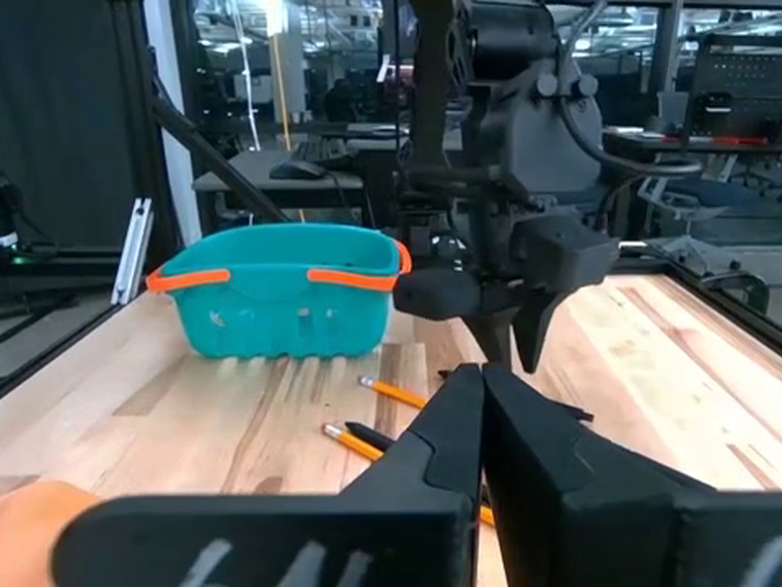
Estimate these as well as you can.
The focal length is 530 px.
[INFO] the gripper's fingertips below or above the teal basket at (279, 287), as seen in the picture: below
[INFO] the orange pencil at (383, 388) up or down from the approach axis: down
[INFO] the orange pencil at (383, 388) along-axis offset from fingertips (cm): 31
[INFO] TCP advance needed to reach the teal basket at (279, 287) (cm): 34
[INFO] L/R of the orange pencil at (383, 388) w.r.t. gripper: left
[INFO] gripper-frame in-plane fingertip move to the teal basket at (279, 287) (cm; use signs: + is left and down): [15, 10]
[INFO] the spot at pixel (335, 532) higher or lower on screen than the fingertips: lower
